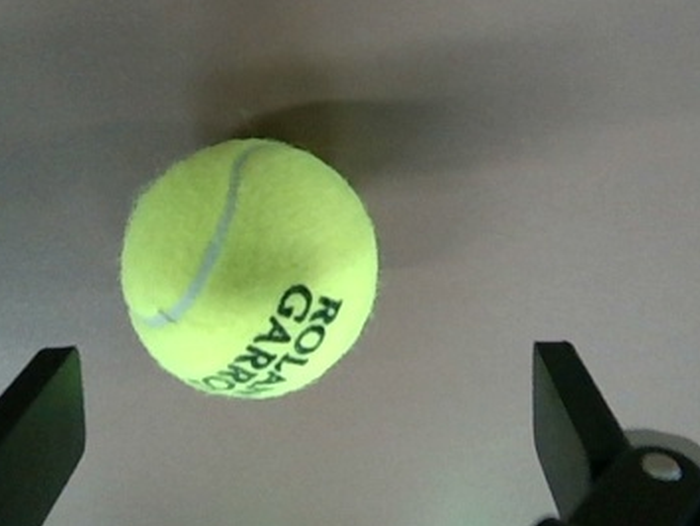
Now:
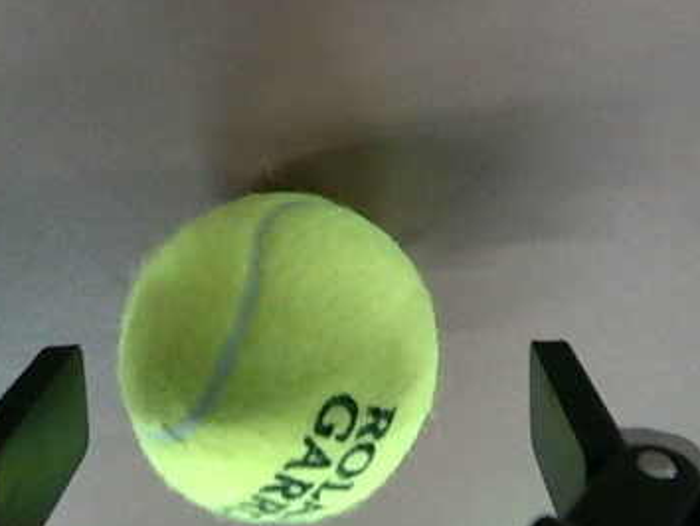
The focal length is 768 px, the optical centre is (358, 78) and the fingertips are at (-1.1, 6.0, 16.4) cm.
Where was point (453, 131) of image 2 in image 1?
[409, 86]
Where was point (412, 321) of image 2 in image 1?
[356, 235]
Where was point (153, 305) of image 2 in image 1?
[151, 218]
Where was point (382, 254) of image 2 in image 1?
[333, 184]
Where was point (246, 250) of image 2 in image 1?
[226, 176]
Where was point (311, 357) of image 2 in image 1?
[276, 255]
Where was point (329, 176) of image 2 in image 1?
[293, 129]
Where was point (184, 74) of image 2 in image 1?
[178, 40]
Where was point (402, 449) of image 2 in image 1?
[347, 339]
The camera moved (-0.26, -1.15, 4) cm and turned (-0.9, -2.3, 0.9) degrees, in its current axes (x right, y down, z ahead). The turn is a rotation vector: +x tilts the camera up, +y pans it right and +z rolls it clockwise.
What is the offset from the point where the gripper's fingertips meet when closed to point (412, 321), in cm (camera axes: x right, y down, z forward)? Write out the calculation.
Match in image 1: (356, 235)
Lens distortion: small
With the camera's turn undone = (356, 235) rotated by (0.9, 2.3, -0.9) degrees = (389, 222)
Disparity in y = 222 - 321 = -99 px
Pixels from centre = 222 - 78 = 144 px
Depth = (focal length · move down - pixels from centre · move ahead) / disparity = (768 · (-1.15) - 144 · 4) / (-99) = (-883.2 - 576) / (-99) = -1459.2 / (-99) = 14.7 cm
Right of the camera = (x - centre x) · depth / focal length = (412 - 358) · 14.7 / 768 = 1.0 cm
Down from the camera = (y - centre y) · depth / focal length = (321 - 78) · 14.7 / 768 = 4.7 cm
Offset = (right, down, depth) - fingertips = (1.0, 4.7, 14.7) - (-1.1, 6.0, 16.4) = (2.1, -1.3, -1.7) cm
Between the fingers? maybe
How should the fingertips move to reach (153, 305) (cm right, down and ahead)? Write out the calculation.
Match in image 1: (151, 218)
Lens distortion: small
With the camera's turn undone = (151, 218) rotated by (0.9, 2.3, -0.9) degrees = (186, 207)
Disparity in y = 207 - 305 = -98 px
Pixels from centre = 207 - 78 = 129 px
Depth = (focal length · move down - pixels from centre · move ahead) / disparity = (768 · (-1.15) - 129 · 4) / (-98) = (-883.2 - 516) / (-98) = -1399.2 / (-98) = 14.3 cm
Right of the camera = (x - centre x) · depth / focal length = (153 - 358) · 14.3 / 768 = -3.8 cm
Down from the camera = (y - centre y) · depth / focal length = (305 - 78) · 14.3 / 768 = 4.2 cm
Offset = (right, down, depth) - fingertips = (-3.8, 4.2, 14.3) - (-1.1, 6.0, 16.4) = (-2.7, -1.8, -2.1) cm
Between the fingers? no
